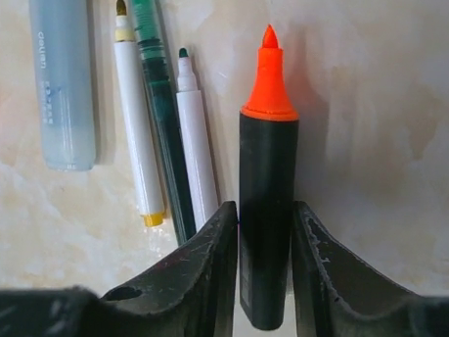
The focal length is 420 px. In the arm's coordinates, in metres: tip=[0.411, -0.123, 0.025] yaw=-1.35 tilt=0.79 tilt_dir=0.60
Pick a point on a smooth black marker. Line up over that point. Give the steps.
Smooth black marker: pixel (264, 159)
Spot straight below the gripper: (265, 210)
Error right in the picture: about 0.005 m
Error up in the picture: about 0.020 m
Picture right, in the arm's axes = (cos(yaw), sin(yaw)) = (cos(-1.35), sin(-1.35)) = (0.219, -0.976)
Picture up, in the arm's axes = (-sin(yaw), cos(yaw)) = (0.976, 0.219)
Move = error right * picture right + error up * picture up = 0.005 * (0.219, -0.976) + 0.020 * (0.976, 0.219) = (0.021, 0.000) m
Goal = tip + move = (0.411, -0.123) + (0.021, 0.000) = (0.432, -0.123) m
Length of the move = sqrt(0.021^2 + 0.000^2) = 0.021 m
Lined up before moving (within 0.02 m)? 0.021 >= 0.02, so no
